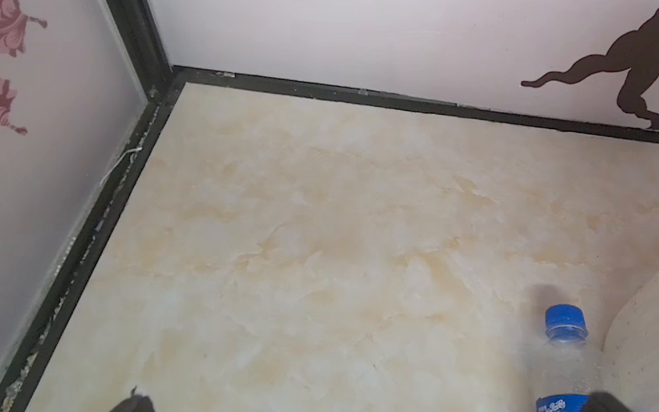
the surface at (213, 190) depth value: 470 mm
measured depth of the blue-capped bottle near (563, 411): 314 mm
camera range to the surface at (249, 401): 369 mm
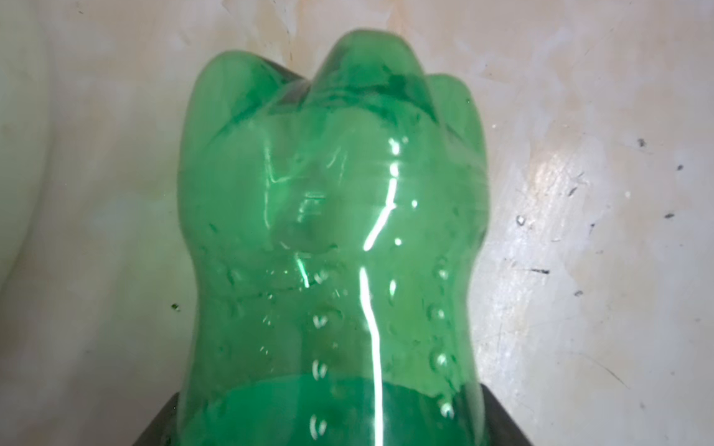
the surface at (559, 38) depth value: 159 mm
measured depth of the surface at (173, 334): 135 mm
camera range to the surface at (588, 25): 161 mm
